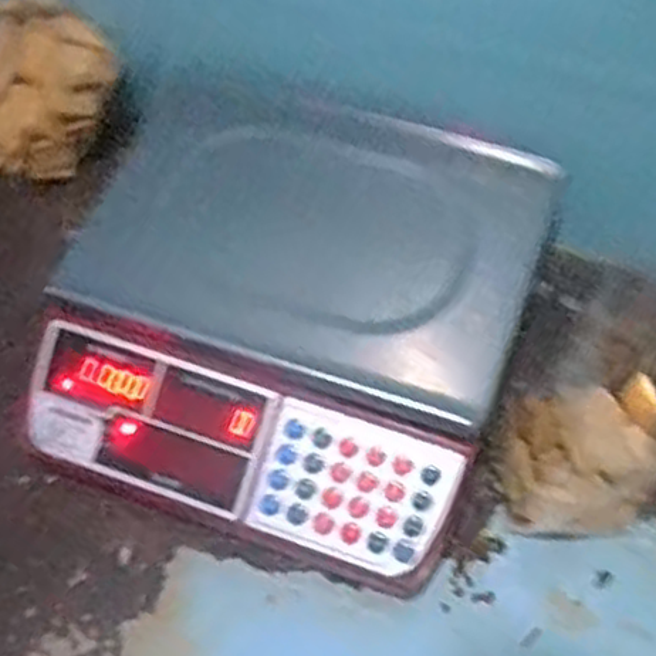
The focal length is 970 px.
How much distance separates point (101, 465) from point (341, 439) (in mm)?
166

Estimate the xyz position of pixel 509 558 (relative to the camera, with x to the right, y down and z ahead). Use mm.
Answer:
(122, 156, 651)

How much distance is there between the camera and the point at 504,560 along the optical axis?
2.136ft

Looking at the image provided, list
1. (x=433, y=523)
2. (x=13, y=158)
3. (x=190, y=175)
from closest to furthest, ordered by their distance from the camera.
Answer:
1. (x=433, y=523)
2. (x=190, y=175)
3. (x=13, y=158)

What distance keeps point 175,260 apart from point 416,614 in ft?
0.949

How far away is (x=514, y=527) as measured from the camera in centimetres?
66.0

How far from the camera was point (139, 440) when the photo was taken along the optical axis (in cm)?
64.1

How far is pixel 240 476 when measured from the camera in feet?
2.051

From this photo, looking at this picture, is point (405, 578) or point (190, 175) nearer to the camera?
point (405, 578)

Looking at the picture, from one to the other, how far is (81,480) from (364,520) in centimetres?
21.2

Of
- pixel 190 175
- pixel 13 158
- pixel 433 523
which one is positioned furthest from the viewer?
pixel 13 158

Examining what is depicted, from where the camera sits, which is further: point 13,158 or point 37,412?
point 13,158

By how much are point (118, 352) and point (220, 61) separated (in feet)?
0.750

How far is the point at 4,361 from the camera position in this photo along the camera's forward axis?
2.366 feet

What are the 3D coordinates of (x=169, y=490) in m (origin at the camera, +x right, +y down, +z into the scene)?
(-0.105, 0.108, 0.636)

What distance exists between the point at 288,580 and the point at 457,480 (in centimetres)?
13.6

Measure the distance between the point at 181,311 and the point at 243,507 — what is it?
0.139 metres

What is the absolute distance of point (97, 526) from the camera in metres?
0.661

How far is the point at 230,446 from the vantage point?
0.631 metres

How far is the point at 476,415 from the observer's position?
24.16 inches

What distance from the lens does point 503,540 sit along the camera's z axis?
2.151 ft

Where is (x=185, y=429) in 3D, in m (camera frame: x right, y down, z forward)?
(-0.094, 0.067, 0.637)
